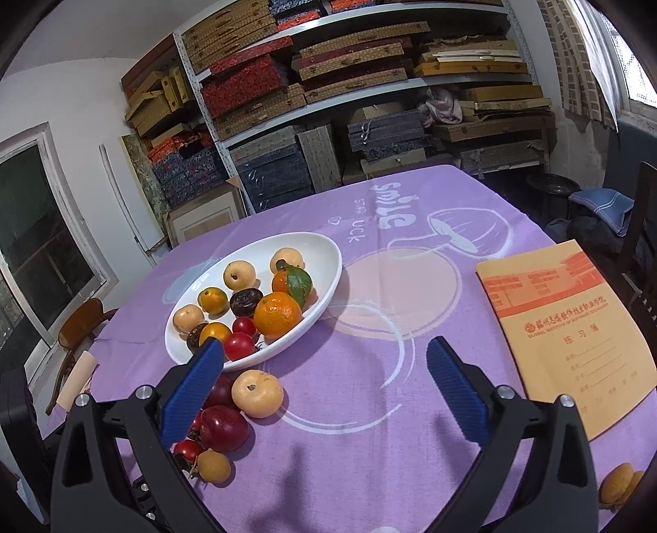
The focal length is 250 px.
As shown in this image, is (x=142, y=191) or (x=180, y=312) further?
(x=142, y=191)

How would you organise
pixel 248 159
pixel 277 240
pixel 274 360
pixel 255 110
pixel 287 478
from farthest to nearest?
pixel 248 159 > pixel 255 110 > pixel 277 240 > pixel 274 360 > pixel 287 478

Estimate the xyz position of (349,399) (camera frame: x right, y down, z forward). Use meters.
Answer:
(0.019, 0.102, 0.180)

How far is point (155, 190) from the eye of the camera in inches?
55.92

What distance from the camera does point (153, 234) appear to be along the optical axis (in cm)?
141.1

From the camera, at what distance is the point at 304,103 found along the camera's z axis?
3.495 feet

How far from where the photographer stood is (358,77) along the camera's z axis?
3.152 feet

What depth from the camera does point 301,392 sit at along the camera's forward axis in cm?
19.9

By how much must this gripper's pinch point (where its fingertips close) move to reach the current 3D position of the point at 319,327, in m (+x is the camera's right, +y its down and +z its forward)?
(-0.007, 0.023, 0.128)

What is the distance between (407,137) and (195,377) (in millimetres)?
1348

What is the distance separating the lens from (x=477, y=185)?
1.370 feet

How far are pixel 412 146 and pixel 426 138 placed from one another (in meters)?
0.095

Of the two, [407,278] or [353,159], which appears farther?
[353,159]

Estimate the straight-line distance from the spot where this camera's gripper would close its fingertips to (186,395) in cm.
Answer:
7.7

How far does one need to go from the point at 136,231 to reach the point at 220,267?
4.526 feet

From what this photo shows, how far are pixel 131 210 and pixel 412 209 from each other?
5.392ft

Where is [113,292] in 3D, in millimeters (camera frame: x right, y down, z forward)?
(-1230, 132, 1082)

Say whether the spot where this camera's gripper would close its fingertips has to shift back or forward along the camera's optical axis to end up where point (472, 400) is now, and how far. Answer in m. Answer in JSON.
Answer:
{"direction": "back", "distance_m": 0.064}

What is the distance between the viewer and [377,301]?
0.262 metres

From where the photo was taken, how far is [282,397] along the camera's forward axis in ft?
0.596

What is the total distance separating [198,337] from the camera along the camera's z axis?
0.839 ft

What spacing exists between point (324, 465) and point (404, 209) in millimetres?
401

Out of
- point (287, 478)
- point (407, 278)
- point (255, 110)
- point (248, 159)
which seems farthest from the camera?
point (248, 159)

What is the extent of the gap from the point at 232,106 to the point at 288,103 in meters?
0.289

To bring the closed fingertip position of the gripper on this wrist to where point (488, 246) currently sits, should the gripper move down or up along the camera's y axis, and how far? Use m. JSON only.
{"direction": "up", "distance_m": 0.066}

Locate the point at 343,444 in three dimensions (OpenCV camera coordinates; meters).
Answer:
(0.013, 0.125, 0.149)

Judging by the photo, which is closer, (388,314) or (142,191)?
(388,314)
